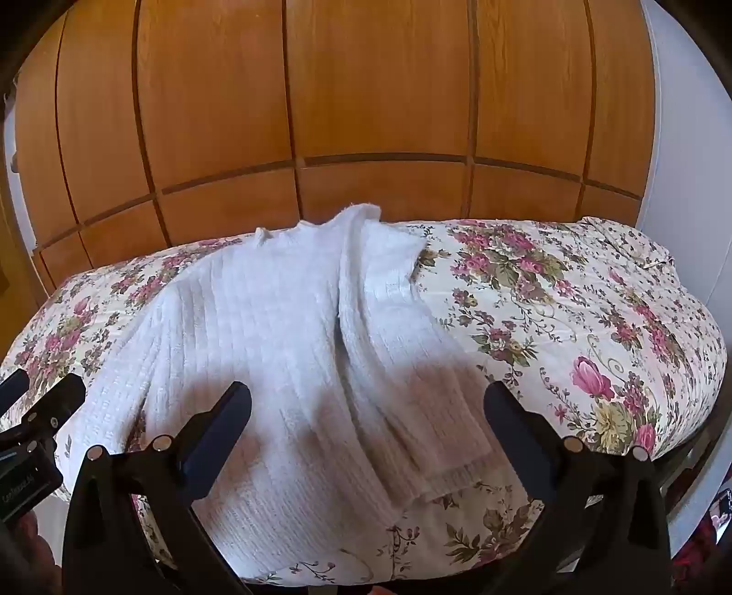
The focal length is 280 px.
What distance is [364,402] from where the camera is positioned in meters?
0.205

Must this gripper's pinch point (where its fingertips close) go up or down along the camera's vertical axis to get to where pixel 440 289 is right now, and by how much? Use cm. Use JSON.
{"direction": "up", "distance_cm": 5.7}

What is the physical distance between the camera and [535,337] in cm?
30.0

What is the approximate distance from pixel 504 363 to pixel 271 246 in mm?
407

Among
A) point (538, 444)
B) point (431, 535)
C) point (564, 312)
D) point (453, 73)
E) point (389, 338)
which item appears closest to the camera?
point (538, 444)

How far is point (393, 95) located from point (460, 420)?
1.928 ft

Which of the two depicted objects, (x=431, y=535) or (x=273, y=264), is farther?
(x=273, y=264)

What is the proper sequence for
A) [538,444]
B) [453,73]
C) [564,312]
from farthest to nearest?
[453,73]
[564,312]
[538,444]

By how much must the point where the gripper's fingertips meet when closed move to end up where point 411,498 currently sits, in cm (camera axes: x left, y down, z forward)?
(-2.8, 8.9, 1.9)

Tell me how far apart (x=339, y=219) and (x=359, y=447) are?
16.48 inches

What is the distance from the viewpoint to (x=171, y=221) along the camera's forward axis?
588 millimetres

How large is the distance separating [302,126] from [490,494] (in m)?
0.663

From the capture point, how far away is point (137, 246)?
613 mm

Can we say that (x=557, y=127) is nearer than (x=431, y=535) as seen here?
No

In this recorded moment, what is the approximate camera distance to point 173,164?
497 millimetres

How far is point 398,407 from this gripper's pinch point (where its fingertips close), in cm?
8.4

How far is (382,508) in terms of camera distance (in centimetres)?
14.3

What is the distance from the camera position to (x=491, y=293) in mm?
378

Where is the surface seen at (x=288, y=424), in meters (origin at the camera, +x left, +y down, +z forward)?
(0.062, 0.096, 0.204)

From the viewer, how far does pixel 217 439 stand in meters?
0.077

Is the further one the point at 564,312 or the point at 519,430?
the point at 564,312

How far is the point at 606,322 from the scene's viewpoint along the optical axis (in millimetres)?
315

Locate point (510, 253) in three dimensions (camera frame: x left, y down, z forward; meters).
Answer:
(-0.271, -0.097, 0.474)

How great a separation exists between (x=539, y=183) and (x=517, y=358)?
572mm

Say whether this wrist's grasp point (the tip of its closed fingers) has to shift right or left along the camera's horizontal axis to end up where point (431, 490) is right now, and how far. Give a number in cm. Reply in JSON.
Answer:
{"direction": "right", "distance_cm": 4.7}

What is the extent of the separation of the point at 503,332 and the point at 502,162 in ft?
1.574

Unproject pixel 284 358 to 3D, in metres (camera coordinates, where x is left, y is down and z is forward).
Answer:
(0.079, 0.052, 0.260)
